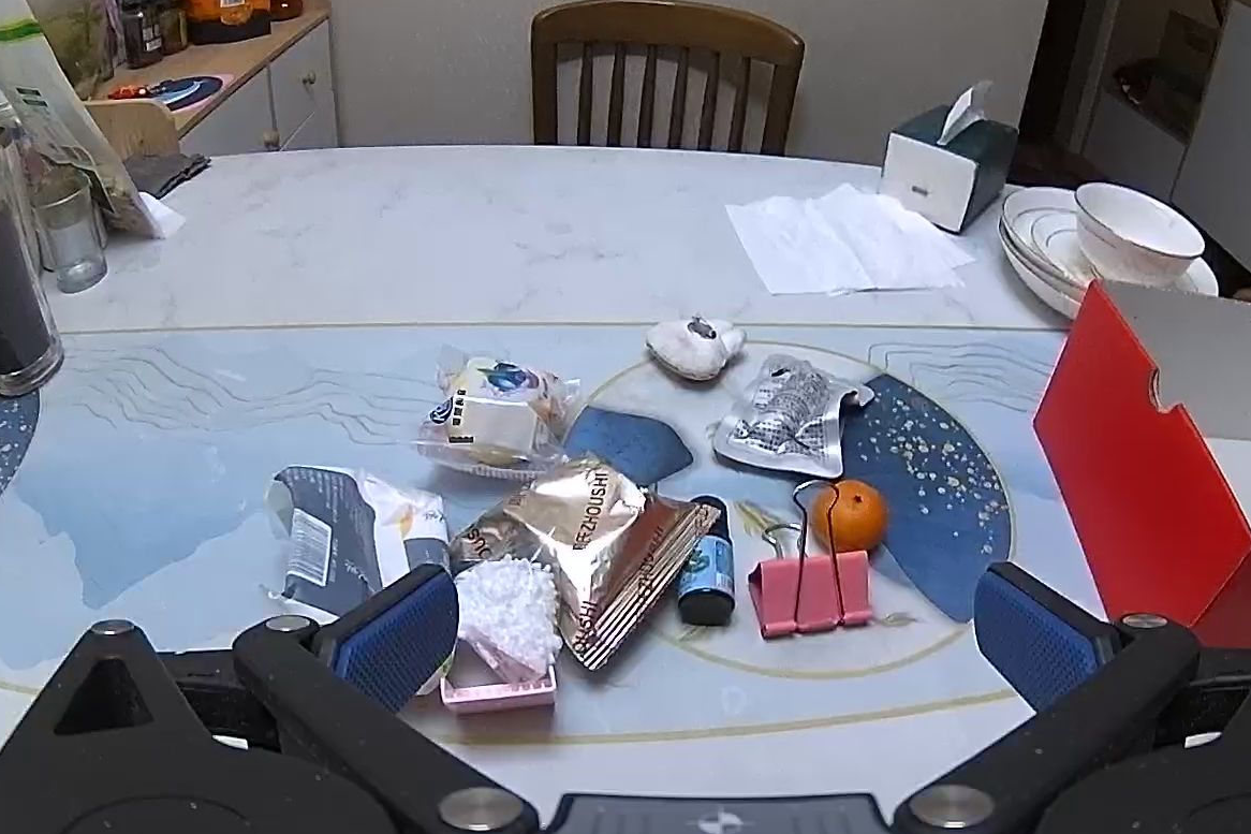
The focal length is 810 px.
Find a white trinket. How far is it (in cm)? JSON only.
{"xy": [694, 347], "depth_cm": 47.6}
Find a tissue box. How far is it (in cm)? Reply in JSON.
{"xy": [947, 163], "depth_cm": 66.9}
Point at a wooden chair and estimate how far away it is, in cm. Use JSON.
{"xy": [667, 87], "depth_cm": 134.5}
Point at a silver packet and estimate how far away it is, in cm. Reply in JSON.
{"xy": [790, 417], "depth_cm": 44.7}
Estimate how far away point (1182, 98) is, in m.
2.434
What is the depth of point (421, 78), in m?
1.278
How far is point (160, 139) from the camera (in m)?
0.678
